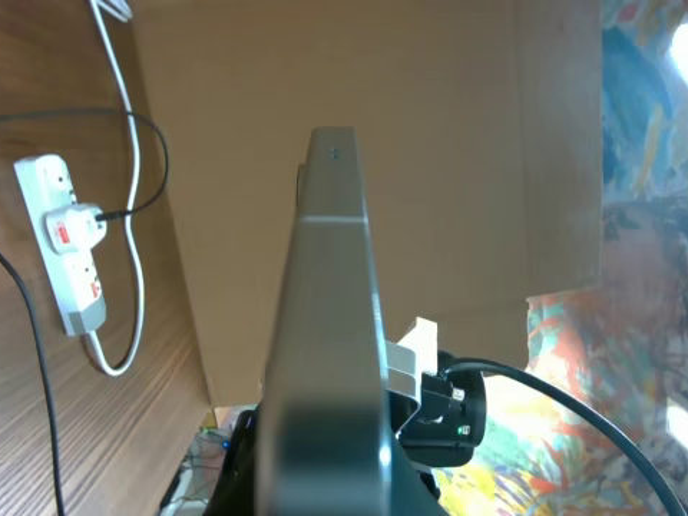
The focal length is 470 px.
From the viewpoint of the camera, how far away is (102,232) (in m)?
0.517

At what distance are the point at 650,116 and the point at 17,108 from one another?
2.446m

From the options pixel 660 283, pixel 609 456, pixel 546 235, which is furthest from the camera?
pixel 609 456

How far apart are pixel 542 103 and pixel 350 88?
12.97 inches

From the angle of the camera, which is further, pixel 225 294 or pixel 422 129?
pixel 225 294

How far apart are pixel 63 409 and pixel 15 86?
1.156 feet

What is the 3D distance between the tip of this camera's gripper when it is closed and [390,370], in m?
0.082

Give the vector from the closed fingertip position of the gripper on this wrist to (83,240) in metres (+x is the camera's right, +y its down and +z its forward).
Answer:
(-0.274, -0.053, 0.392)

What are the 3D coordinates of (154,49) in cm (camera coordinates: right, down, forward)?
(-32.2, -35.3, 77.6)

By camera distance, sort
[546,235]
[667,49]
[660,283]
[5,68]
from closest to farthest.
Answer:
[5,68]
[546,235]
[667,49]
[660,283]

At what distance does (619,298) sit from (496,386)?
75.6 centimetres

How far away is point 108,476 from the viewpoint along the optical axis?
57.3 cm

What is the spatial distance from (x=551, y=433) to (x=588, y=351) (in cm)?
50.9

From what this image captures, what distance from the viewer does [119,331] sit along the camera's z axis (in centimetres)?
63.4

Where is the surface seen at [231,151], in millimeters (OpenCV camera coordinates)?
(-199, -189, 817)

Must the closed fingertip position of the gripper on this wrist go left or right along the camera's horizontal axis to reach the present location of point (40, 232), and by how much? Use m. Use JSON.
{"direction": "left", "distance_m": 0.321}

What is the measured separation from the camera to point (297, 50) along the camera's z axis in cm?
77.5

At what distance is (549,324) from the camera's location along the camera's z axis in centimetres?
237.4

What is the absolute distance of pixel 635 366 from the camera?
2.412m

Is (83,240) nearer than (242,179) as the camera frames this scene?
Yes

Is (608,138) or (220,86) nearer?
(220,86)

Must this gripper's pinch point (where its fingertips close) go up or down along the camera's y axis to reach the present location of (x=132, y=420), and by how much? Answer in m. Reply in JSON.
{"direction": "down", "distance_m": 0.195}

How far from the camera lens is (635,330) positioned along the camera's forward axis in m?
2.367

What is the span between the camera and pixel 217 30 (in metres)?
0.769

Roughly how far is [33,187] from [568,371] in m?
2.552

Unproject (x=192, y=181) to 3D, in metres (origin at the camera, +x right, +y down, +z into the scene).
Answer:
(-0.273, -0.138, 0.833)

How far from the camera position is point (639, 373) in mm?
2419
